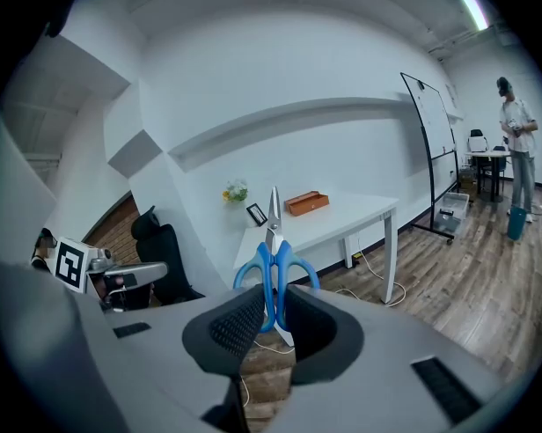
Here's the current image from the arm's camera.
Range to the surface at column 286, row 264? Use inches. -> 4.5
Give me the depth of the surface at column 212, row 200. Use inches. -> 41.6
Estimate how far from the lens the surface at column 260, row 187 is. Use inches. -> 42.3
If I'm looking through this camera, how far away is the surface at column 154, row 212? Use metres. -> 0.838
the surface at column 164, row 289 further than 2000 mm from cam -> Nope
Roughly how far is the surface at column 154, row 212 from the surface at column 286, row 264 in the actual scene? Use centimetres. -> 116.7
